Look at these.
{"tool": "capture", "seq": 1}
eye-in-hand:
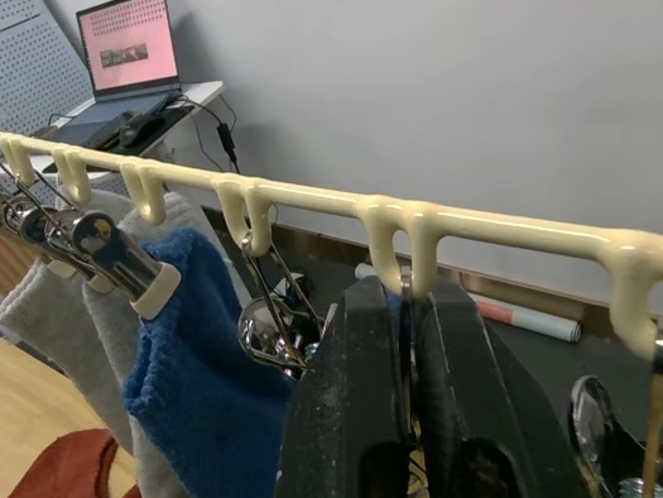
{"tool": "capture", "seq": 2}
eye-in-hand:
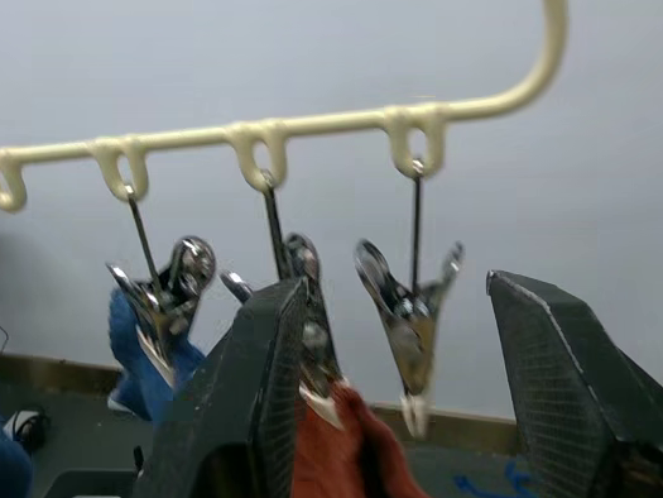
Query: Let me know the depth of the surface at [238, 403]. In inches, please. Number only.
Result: 2.6
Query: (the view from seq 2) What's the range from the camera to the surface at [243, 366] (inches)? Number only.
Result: 2.8
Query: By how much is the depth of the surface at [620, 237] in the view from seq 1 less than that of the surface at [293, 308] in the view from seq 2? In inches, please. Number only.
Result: 0.8
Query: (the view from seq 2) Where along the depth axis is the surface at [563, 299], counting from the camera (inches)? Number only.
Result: 3.1
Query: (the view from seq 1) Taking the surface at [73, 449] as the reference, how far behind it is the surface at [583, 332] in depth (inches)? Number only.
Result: 27.2
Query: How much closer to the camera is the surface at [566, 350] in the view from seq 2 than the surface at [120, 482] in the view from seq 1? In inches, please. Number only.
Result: 12.2
